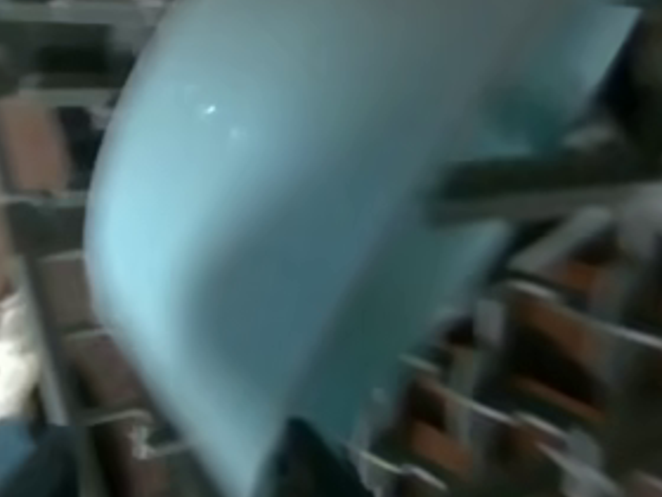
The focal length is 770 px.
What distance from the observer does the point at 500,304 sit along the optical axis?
23.9 centimetres

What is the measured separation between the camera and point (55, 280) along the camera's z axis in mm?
330

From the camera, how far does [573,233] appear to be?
0.218m

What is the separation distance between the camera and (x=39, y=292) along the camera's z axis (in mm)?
324

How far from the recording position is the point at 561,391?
0.782 feet

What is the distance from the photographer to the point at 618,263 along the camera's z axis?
21.2 centimetres

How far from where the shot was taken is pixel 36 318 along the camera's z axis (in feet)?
1.043

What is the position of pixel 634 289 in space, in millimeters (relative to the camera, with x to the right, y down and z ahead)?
(73, 10, 211)

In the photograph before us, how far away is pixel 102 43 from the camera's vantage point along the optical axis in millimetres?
411

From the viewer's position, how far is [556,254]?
225mm

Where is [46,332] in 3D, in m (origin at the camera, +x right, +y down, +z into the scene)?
(-0.122, 0.037, 0.317)
